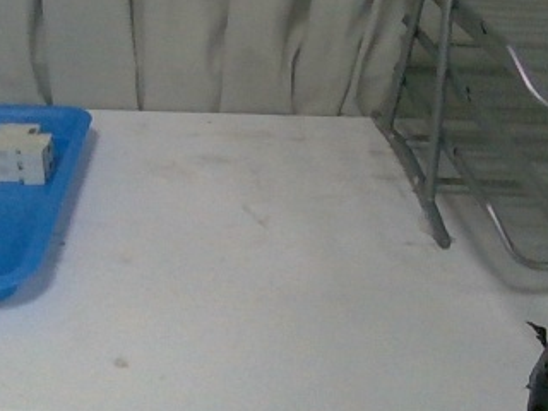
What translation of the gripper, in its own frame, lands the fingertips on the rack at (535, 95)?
229 mm to the right, 102 mm down, 356 mm forward

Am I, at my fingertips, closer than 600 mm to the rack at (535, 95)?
yes

